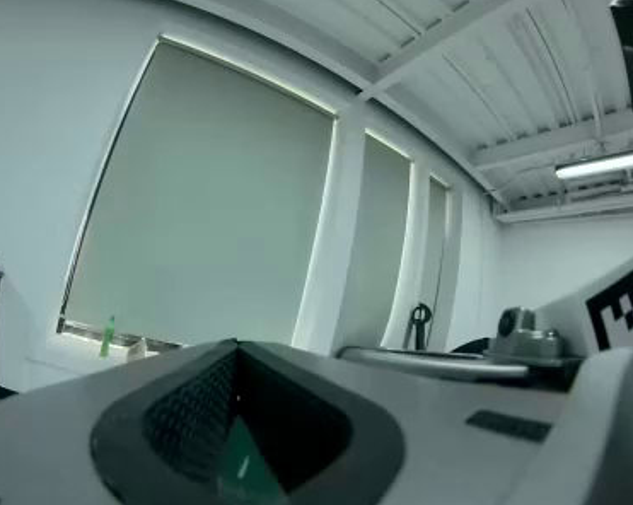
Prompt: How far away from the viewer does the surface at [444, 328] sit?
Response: 2.90m

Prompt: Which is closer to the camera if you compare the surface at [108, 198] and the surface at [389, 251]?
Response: the surface at [108, 198]

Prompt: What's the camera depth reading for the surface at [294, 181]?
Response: 1.89m

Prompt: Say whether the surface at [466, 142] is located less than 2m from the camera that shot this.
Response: no

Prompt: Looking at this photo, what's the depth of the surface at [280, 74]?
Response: 1.68m

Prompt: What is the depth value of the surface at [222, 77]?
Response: 1.52m

